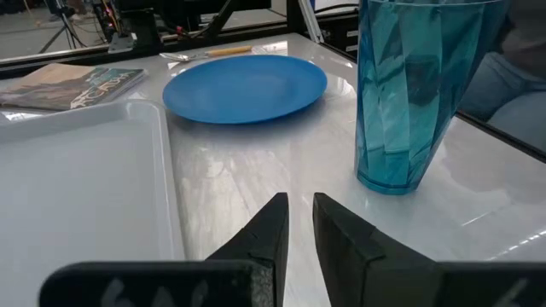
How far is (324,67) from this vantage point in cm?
51.9

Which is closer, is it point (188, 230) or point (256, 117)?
point (188, 230)

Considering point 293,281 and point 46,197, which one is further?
point 46,197

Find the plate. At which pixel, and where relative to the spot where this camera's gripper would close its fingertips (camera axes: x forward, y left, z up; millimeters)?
(246, 85), offset (374, 61, 142)

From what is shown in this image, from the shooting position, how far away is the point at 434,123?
0.671 feet

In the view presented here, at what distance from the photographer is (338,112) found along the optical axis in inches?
15.14

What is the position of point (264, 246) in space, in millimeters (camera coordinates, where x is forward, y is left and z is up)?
(64, 3, -21)

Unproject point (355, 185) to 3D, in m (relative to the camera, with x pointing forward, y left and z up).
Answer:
(0.275, -0.080, -0.029)

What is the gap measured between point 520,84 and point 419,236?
0.438 metres

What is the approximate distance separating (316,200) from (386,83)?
0.136 meters

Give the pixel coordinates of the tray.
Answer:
(85, 178)

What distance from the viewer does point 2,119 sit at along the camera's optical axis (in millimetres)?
457

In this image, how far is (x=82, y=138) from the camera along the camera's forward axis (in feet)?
1.259

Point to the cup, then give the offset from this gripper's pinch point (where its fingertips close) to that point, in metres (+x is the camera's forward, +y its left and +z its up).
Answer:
(409, 94), offset (0.085, -0.085, 0.063)

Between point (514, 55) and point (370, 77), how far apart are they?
0.456m

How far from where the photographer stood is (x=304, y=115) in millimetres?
386

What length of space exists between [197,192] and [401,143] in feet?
0.650

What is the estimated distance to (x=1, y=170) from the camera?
0.333 m

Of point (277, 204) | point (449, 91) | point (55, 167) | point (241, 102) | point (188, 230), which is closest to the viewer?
point (277, 204)

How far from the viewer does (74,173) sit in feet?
1.059
